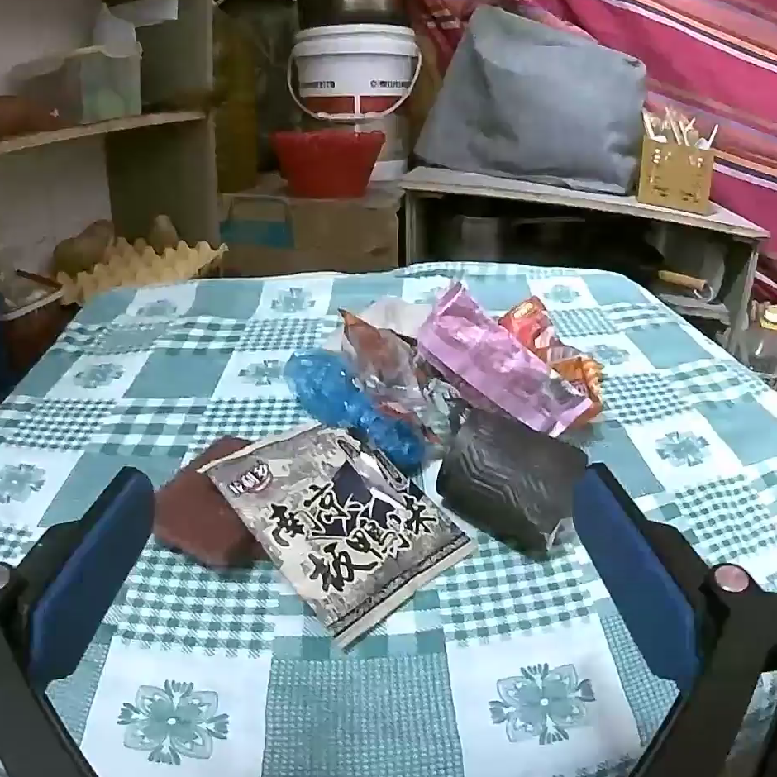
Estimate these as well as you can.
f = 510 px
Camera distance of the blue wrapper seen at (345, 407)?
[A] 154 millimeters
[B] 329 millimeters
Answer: B
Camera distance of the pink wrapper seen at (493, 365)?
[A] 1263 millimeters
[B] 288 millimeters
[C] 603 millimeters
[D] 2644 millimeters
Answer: B
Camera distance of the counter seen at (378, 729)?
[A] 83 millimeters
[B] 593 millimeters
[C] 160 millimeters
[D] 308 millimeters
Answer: C
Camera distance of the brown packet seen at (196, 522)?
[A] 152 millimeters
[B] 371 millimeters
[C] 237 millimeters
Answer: C
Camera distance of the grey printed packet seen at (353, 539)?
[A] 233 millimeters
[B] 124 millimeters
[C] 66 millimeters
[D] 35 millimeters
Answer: A
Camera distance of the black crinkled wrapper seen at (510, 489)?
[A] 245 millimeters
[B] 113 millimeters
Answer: A
